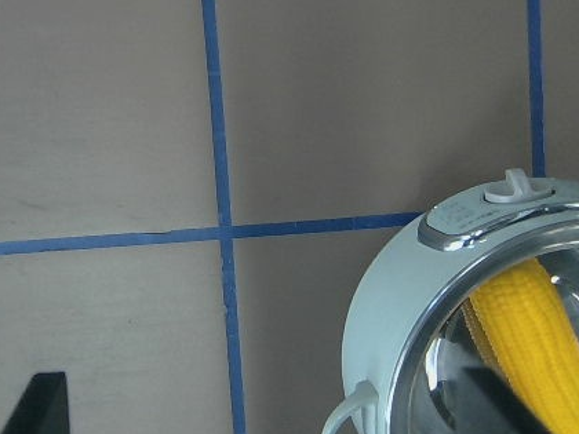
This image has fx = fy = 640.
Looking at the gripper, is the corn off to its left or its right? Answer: right
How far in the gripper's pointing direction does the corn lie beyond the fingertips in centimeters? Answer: 23
